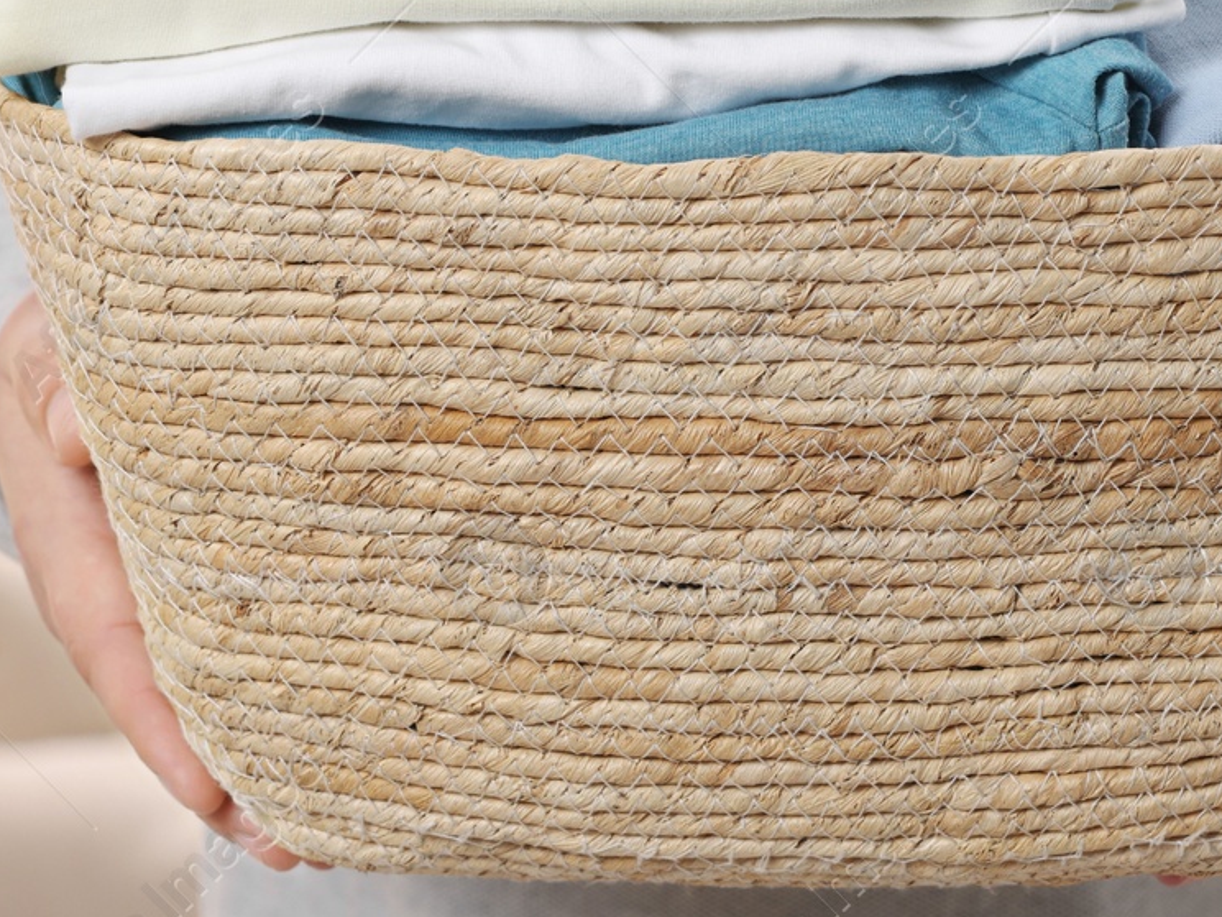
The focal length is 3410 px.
Report the depth value at the teal folded garment. (in inches)

Roughly 32.1 in.

I want to know how far the wicker laundry basket at (784, 485) is from the teal folded garment at (825, 124). (in inches)

Roughly 3.5 in.

The spot at pixel (488, 452) to the spot at pixel (950, 202), how far (inches)?

Roughly 5.1 in.

Find the distance between the spot at pixel (969, 345) and the spot at pixel (974, 543). (in inches)

Roughly 2.2 in.

distance camera the wicker laundry basket
(in inches)

Roughly 32.6 in.

